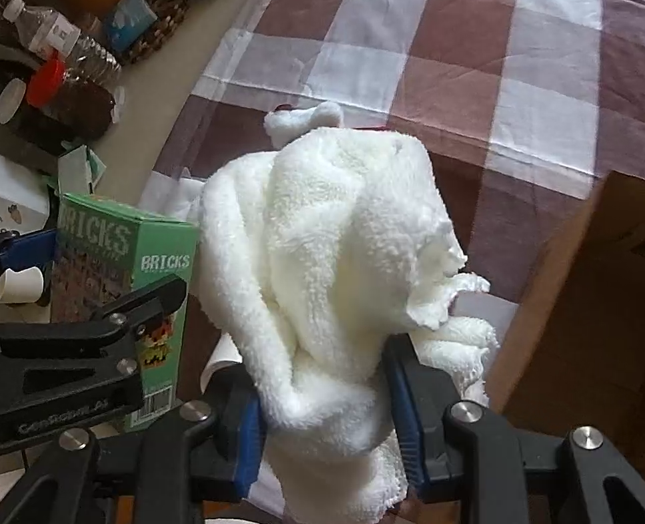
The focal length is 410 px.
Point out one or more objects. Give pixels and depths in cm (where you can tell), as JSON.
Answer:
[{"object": "small blue pack", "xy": [130, 20]}, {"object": "woven basket", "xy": [163, 24], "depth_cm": 53.2}, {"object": "white towel", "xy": [329, 264], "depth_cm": 10.1}]

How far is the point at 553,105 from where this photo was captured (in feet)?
1.028

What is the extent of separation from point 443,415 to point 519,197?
11.48 inches

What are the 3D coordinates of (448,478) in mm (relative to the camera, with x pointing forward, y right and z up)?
(68, 24, -42)

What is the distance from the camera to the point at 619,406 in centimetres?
25.7

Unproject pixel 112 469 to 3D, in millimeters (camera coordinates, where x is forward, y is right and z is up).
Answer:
(67, -42, -43)

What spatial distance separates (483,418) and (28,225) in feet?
2.056

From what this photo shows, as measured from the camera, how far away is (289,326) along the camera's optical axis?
4.06 inches

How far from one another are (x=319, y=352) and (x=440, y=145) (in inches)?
11.99

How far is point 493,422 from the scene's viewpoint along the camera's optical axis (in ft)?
0.246

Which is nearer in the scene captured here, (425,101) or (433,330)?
(433,330)

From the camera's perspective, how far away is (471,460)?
2.65 inches

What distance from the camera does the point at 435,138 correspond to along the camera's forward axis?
357 mm

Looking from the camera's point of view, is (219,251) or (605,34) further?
(605,34)

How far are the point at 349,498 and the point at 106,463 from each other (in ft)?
0.263

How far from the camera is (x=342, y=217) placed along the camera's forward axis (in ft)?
0.337

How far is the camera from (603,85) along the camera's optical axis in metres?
0.294

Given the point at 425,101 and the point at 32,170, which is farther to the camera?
the point at 32,170
